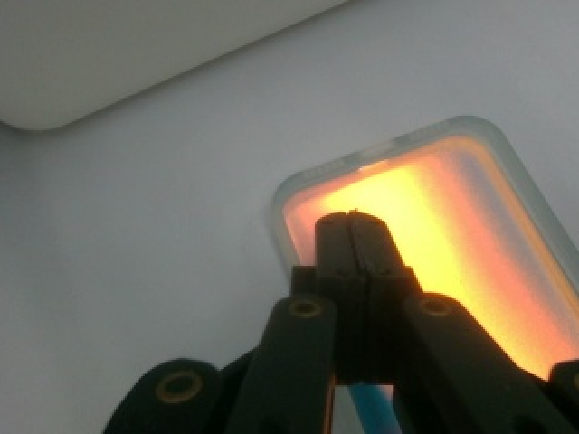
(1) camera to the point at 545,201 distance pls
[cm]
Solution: 12
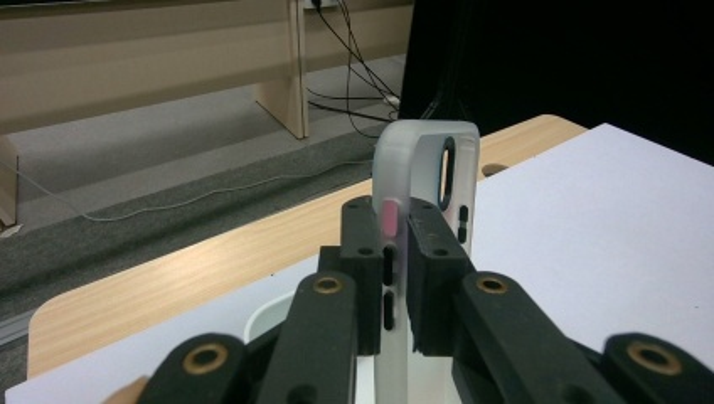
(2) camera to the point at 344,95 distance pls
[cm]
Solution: 213
